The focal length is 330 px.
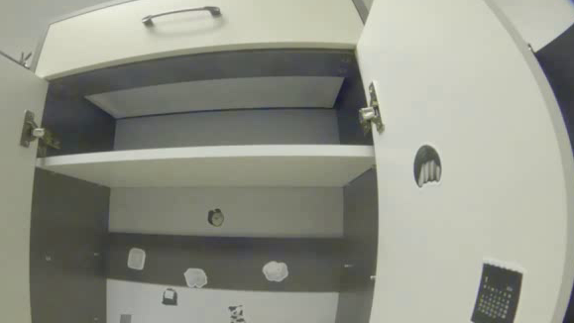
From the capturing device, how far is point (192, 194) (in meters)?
0.62

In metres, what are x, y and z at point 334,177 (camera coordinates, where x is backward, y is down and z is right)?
(-0.555, 0.028, 0.081)

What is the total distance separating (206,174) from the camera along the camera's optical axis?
513 millimetres

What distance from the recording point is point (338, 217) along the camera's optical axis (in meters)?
0.62

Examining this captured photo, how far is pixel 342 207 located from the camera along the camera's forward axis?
0.62 meters

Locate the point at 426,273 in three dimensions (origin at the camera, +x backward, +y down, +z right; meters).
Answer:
(-0.278, 0.106, 0.142)

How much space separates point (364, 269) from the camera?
0.46m

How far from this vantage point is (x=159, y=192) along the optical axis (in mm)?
619

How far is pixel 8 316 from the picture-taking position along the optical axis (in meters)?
0.27

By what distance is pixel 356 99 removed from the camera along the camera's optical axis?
53.6 cm

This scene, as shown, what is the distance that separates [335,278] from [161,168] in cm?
38.8

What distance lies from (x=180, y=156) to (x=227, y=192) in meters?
0.23

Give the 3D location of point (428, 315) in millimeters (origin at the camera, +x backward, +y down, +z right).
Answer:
(-253, 142, 145)

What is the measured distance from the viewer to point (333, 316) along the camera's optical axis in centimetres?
55.9
